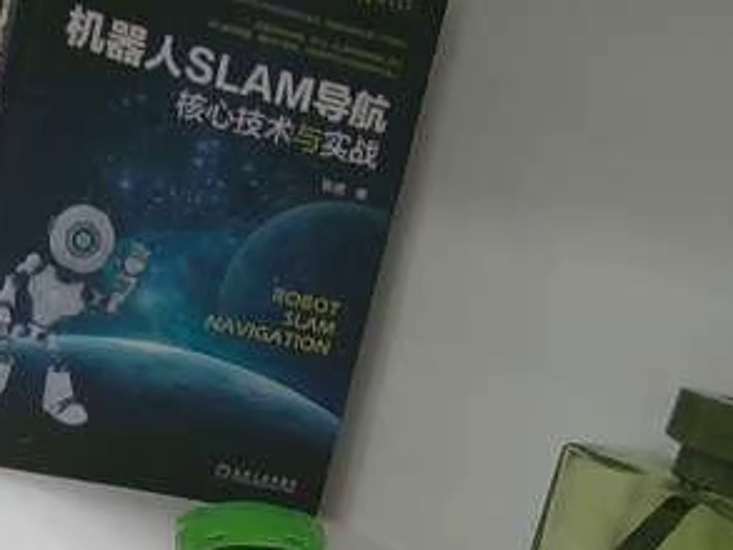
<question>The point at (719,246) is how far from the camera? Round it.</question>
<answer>14 in</answer>
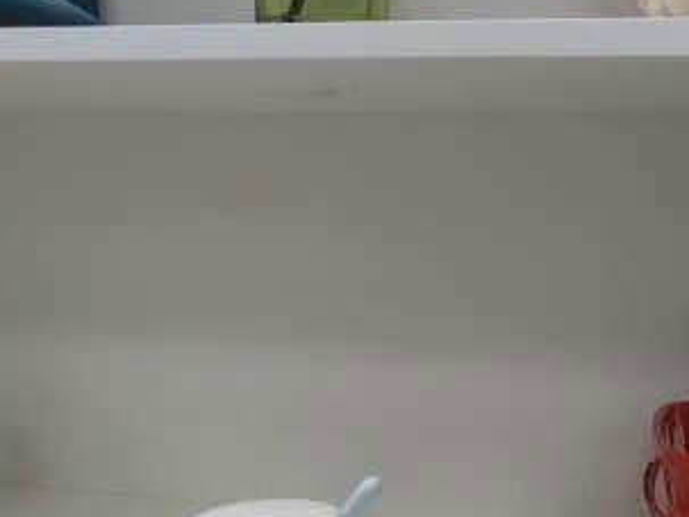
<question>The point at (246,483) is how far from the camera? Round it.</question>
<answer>30 in</answer>
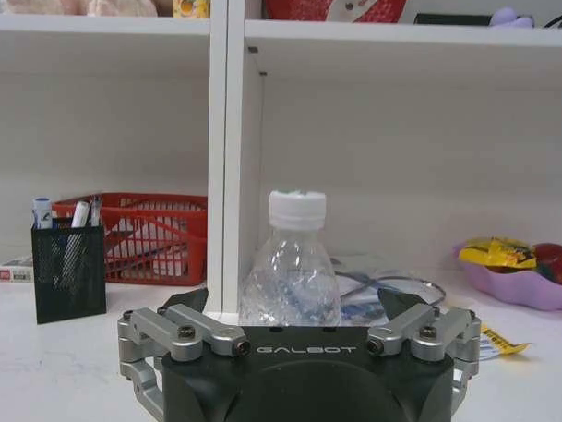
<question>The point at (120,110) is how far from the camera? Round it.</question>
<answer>26 in</answer>
